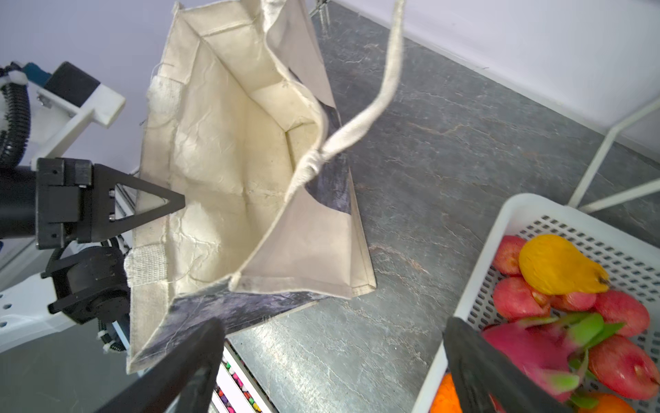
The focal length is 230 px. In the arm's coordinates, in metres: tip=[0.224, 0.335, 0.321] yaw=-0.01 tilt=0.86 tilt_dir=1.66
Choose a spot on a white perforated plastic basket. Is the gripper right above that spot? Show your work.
White perforated plastic basket: pixel (530, 215)
Where the gripper would land: (352, 308)
Offset right in the image ≈ 0.252 m
Offset up in the image ≈ 0.112 m
Image right, in the arm's axes = (cos(yaw), sin(yaw)) = (cos(-0.01), sin(-0.01)) = (1.000, -0.010)
Image up, in the arm's axes = (-sin(yaw), cos(yaw)) = (0.010, 1.000)
Move = offset right · image right + offset up · image up = 0.252 · (1.000, -0.010) + 0.112 · (0.010, 1.000) = (0.253, 0.109) m
New position = tip + move = (0.224, 0.335) + (0.253, 0.109) = (0.477, 0.444) m
Distance to move = √(0.253² + 0.109²) = 0.275 m
Lined up (within 0.02 m)? 0.275 ≥ 0.02, so no
